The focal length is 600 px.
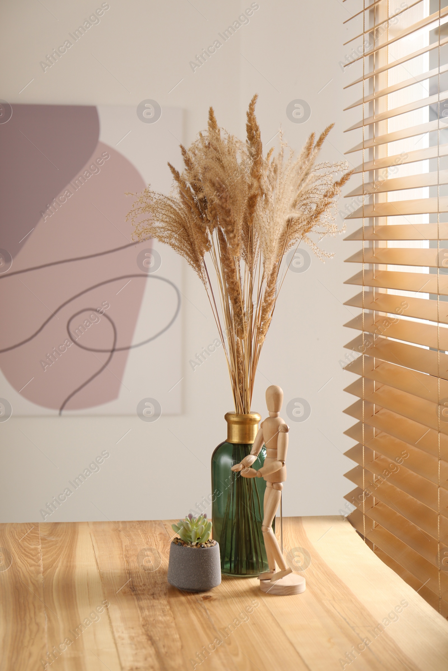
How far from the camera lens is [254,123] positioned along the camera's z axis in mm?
1131

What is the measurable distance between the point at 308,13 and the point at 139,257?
116cm

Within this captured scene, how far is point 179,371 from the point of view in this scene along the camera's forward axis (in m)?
2.34

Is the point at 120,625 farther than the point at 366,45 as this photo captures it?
No

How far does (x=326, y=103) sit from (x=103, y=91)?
2.84ft

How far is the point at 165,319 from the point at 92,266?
343 mm

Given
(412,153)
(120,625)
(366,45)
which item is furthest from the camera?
(366,45)

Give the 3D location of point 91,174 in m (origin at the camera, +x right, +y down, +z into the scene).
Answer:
(-0.50, -0.61, 2.26)

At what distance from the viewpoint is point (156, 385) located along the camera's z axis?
2.33 m

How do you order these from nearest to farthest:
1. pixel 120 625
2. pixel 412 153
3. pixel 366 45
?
pixel 120 625 < pixel 412 153 < pixel 366 45

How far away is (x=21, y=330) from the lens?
2.26 meters

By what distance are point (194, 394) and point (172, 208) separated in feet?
4.15

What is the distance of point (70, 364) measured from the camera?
2.29 m

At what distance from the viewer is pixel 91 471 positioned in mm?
2340

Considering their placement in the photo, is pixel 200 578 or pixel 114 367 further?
pixel 114 367

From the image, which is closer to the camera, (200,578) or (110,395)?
(200,578)

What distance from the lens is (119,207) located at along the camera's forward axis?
228 centimetres

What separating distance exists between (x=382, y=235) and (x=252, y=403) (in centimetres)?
113

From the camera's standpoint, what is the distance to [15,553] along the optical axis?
122 centimetres

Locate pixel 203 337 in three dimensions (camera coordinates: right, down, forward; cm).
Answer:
(-8, 1, 235)

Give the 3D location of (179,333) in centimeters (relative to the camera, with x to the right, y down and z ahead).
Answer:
(-17, -1, 234)

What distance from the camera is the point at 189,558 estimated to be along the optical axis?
1051mm

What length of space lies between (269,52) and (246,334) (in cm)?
158
